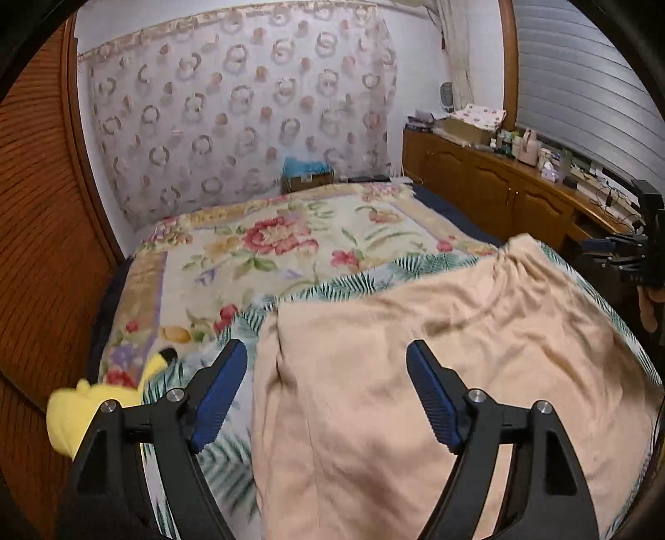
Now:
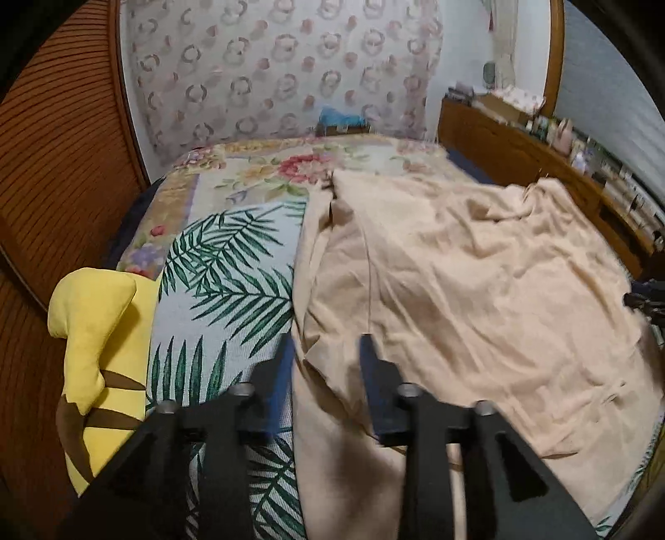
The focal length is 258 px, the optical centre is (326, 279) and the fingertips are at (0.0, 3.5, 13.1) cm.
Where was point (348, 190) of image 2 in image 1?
[292, 347]
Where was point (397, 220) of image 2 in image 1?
[344, 377]
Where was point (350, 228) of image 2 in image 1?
[295, 402]
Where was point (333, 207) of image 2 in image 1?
[279, 366]
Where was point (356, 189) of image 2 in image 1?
[300, 344]
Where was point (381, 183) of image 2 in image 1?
[330, 322]
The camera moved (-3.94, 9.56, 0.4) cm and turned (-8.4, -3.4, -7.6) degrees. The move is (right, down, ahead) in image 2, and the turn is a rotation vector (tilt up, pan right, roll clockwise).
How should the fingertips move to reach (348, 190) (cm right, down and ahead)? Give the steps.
In image 1: (292, 347)
Lens distortion: small
Without the rotation = (292, 347) rotated by (8.4, 3.4, 7.6) degrees = (302, 304)
Parallax in y = 304 - 190 = 114 px
Pixels from centre = 304 - 279 = 25 px
Depth = (focal length * move down - pixels from centre * move ahead) / parallax = (258 * 9.56 - 25 * 0.4) / 114 = (2466.48 - 10) / 114 = 2456.48 / 114 = 21.5 cm
Right of the camera ≈ 1.9 cm
Down from the camera ≈ -7.8 cm
From the fingertips = (right, down, depth) - fingertips = (1.9, -7.8, 21.5) - (0.0, 3.5, 13.1) = (1.9, -11.3, 8.4) cm
Between the fingers? no
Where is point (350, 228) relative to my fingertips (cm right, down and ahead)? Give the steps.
In image 1: (295, 402)
Lens distortion: too large to triangulate
Depth ≈ 18.2 cm
Right of the camera = (x - centre x) * depth / focal length = (350 - 326) * 18.2 / 258 = 1.7 cm
Down from the camera = (y - centre y) * depth / focal length = (228 - 279) * 18.2 / 258 = -3.6 cm
From the fingertips = (right, down, depth) - fingertips = (1.7, -3.6, 18.2) - (0.0, 3.5, 13.1) = (1.7, -7.1, 5.1) cm
Between the fingers? no
